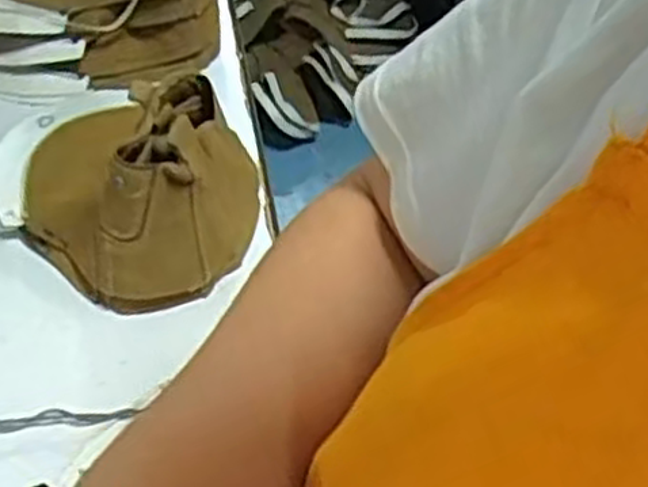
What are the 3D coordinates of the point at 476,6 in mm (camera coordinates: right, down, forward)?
(51, -80, 312)

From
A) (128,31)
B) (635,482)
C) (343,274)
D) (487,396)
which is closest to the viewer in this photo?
(635,482)

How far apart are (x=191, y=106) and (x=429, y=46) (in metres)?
0.372

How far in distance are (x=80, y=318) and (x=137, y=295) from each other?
63mm

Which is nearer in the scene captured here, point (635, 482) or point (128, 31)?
point (635, 482)

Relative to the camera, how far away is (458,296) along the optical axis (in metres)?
0.279

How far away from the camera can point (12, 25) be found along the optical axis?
84.4cm

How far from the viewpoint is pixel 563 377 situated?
22.5cm

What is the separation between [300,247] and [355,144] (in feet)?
5.342

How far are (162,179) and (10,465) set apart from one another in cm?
22.8

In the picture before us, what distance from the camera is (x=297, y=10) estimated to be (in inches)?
79.81

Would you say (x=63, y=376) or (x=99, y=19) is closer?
(x=63, y=376)

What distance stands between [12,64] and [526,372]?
74.9 cm

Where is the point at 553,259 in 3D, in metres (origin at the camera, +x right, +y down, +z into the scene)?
(0.061, 0.004, 0.248)

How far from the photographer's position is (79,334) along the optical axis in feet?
2.357

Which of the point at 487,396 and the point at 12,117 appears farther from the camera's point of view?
the point at 12,117

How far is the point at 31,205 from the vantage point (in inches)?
29.30

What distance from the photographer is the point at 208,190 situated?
0.679 meters

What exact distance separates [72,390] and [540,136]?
50.8cm

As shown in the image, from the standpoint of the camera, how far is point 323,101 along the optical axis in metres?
1.981

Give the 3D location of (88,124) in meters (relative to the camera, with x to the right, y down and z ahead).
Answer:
(-0.210, -0.107, 0.822)

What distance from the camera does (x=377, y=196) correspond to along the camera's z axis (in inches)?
15.28

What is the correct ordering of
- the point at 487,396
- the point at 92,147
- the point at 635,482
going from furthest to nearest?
the point at 92,147 > the point at 487,396 > the point at 635,482
